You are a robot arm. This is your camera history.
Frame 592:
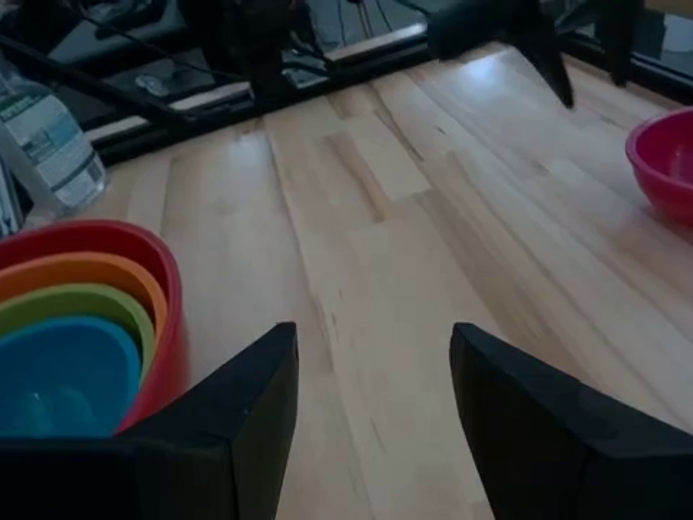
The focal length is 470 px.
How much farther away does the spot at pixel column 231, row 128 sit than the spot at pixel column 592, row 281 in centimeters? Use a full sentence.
The range offset of the spot at pixel column 231, row 128 beyond the spot at pixel column 592, row 281 is 33.1 cm.
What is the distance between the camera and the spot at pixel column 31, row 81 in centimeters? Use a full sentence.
From where the picture was taken, the spot at pixel column 31, row 81 is about 51.5 cm away.
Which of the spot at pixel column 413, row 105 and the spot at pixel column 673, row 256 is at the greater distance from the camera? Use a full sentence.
Out of the spot at pixel column 413, row 105 and the spot at pixel column 673, row 256, the one further from the camera is the spot at pixel column 413, row 105.
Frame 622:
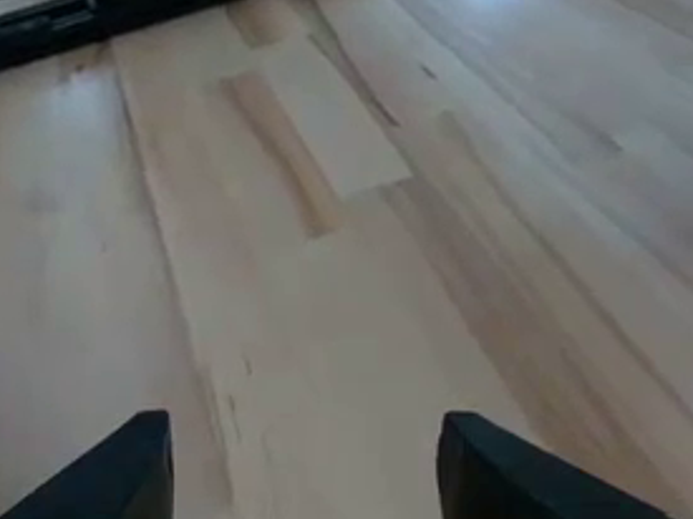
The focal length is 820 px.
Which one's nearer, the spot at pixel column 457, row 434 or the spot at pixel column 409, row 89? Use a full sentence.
Comparing the spot at pixel column 457, row 434 with the spot at pixel column 409, row 89, the nearer to the camera is the spot at pixel column 457, row 434.
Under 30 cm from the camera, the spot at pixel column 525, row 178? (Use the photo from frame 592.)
No
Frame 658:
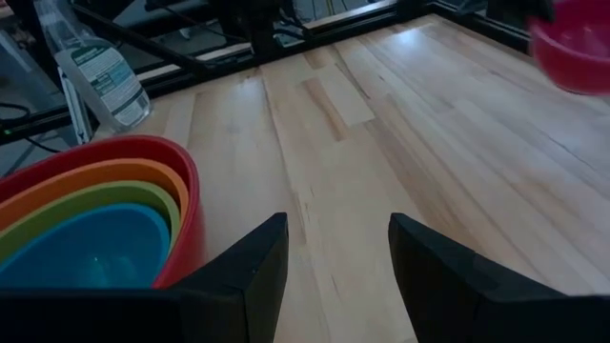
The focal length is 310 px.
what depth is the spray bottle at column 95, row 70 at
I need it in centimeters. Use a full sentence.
The z-distance from the camera to the spray bottle at column 95, row 70 is 48.8 cm.
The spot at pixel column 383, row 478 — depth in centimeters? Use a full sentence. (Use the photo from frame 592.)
The spot at pixel column 383, row 478 appears at a camera distance of 24.8 cm.
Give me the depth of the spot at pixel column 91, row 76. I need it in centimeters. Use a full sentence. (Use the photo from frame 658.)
The estimated depth of the spot at pixel column 91, row 76 from the camera is 48.5 cm.
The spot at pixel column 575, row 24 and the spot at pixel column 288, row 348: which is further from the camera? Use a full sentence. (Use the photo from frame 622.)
From the camera's viewpoint, the farther of the spot at pixel column 575, row 24 and the spot at pixel column 288, row 348 is the spot at pixel column 575, row 24.
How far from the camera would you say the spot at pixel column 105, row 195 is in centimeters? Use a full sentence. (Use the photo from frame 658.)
The estimated depth of the spot at pixel column 105, row 195 from the camera is 27.6 cm.
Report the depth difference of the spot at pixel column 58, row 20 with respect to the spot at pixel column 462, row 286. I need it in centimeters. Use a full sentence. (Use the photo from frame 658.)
How much farther the spot at pixel column 58, row 20 is than the spot at pixel column 462, row 286 from the camera: 38.5 cm.
